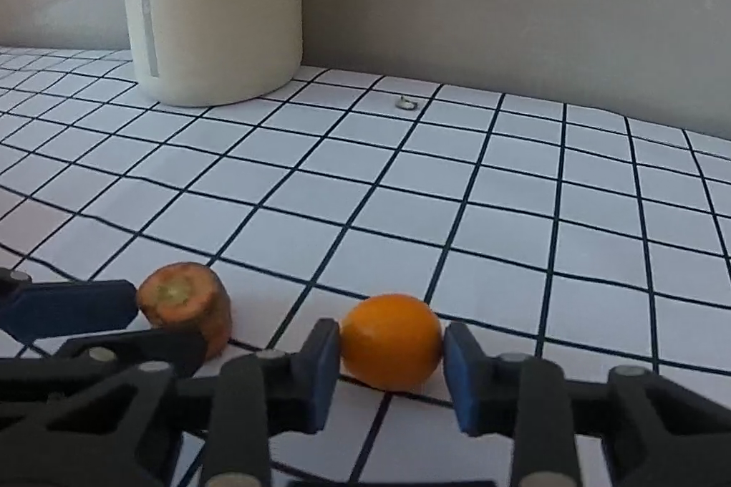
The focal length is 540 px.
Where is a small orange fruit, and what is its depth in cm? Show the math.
Pixel: (391, 337)
Edges: (391, 293), (391, 390)
Span in the image = 390 - 293 = 97 px
Actual span ≈ 2.7 cm
Depth = focal length * actual span / span in the image = 540 * 2.7 / 97 = 15.0 cm
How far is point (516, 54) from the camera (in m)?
0.394
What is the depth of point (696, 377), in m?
0.177
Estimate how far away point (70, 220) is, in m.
0.247
